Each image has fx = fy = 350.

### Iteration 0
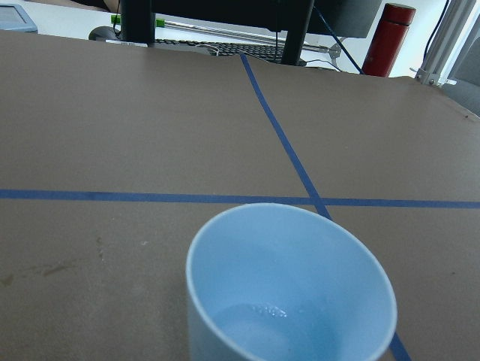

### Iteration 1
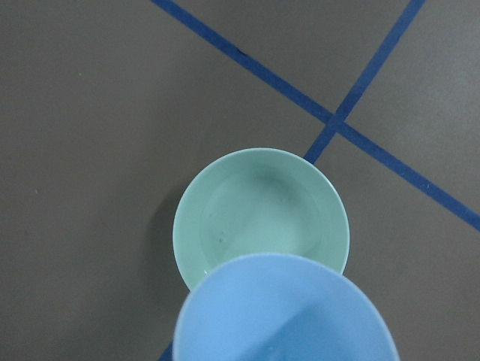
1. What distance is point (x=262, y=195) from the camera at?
Depth: 27.2 centimetres.
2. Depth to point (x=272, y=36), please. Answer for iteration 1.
Around 27.8 centimetres.
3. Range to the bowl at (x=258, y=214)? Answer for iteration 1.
27.3 centimetres, roughly.
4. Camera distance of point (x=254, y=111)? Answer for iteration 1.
Approximately 27.8 centimetres.
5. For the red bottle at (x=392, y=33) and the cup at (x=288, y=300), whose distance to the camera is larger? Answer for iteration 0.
the red bottle
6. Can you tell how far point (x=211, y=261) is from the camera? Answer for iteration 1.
Its depth is about 27.0 centimetres.
